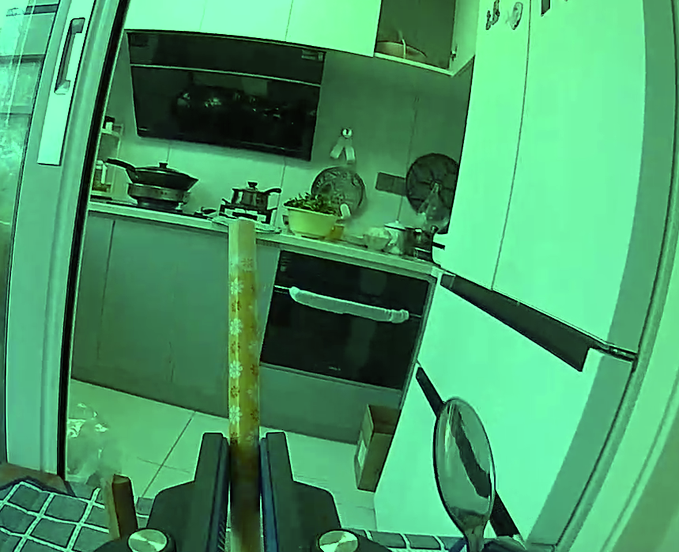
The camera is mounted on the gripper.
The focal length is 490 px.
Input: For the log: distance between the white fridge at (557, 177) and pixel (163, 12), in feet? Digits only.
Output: 6.0
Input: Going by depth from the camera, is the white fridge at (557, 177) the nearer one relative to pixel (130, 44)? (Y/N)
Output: Y.
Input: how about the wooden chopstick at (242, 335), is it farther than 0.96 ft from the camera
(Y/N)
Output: N.
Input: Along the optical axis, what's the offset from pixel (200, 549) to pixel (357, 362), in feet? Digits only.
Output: 6.1
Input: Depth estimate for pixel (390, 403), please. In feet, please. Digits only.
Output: 6.4
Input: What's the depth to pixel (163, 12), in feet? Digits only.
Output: 6.0
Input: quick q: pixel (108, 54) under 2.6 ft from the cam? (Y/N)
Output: Y.
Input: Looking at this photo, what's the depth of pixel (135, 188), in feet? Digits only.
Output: 6.5
